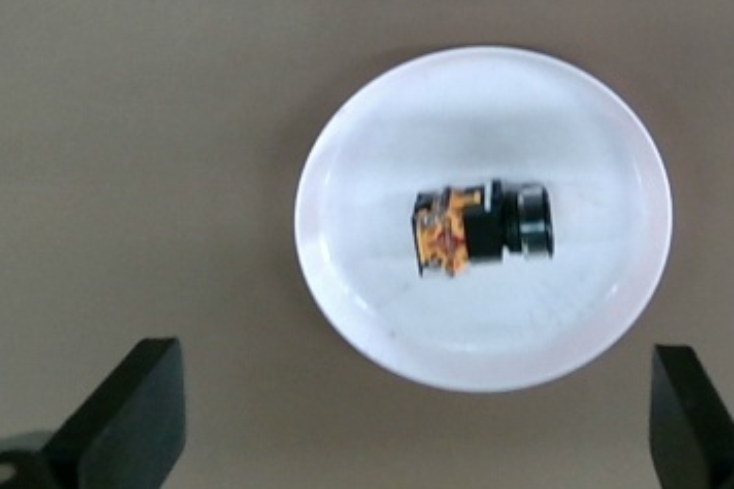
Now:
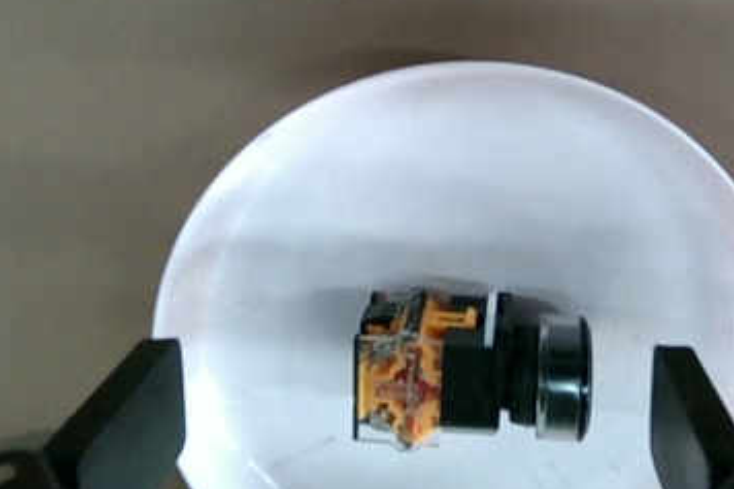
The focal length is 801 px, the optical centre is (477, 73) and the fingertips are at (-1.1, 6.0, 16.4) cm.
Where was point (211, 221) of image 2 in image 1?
[317, 166]
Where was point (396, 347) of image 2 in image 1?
[436, 219]
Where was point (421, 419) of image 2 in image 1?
[457, 258]
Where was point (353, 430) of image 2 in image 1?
[419, 272]
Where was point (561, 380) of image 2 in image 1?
[533, 223]
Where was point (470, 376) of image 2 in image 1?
[481, 230]
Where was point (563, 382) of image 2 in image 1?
[535, 225]
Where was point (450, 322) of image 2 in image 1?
[465, 202]
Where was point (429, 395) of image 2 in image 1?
[459, 243]
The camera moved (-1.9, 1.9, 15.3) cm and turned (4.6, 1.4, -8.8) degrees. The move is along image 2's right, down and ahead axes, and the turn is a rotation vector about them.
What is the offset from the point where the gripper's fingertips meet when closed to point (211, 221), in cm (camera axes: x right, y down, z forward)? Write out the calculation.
Match in image 1: (317, 166)
Lens distortion: small
Corrected for the turn = (317, 166) rotated by (-4.6, -1.4, 8.8) degrees = (277, 205)
Parallax in x = 277 - 211 = 66 px
Pixels from centre = 277 - 477 = -200 px
Depth = (focal length * move right - pixels from centre * move ahead) / parallax = (801 * (-1.9) - (-200) * 15.3) / 66 = (-1521.9 - (-3060)) / 66 = 1538.1 / 66 = 23.3 cm
Right of the camera = (x - centre x) * depth / focal length = (211 - 477) * 23.3 / 801 = -7.7 cm
Down from the camera = (y - centre y) * depth / focal length = (221 - 73) * 23.3 / 801 = 4.3 cm
From the fingertips = (right, down, depth) - fingertips = (-7.7, 4.3, 23.3) - (-1.1, 6.0, 16.4) = (-6.6, -1.7, 6.9) cm
Between the fingers? no
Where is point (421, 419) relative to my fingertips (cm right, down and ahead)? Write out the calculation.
Match in image 1: (457, 258)
Lens distortion: small
Corrected for the turn = (457, 258) rotated by (-4.6, -1.4, 8.8) degrees = (403, 320)
Parallax in y = 320 - 419 = -99 px
Pixels from centre = 320 - 73 = 247 px
Depth = (focal length * move down - pixels from centre * move ahead) / parallax = (801 * 1.9 - 247 * 15.3) / (-99) = (1521.9 - 3779.1) / (-99) = -2257.2 / (-99) = 22.8 cm
Right of the camera = (x - centre x) * depth / focal length = (421 - 477) * 22.8 / 801 = -1.6 cm
Down from the camera = (y - centre y) * depth / focal length = (419 - 73) * 22.8 / 801 = 9.8 cm
From the fingertips = (right, down, depth) - fingertips = (-1.6, 9.8, 22.8) - (-1.1, 6.0, 16.4) = (-0.5, 3.8, 6.4) cm
Between the fingers? no
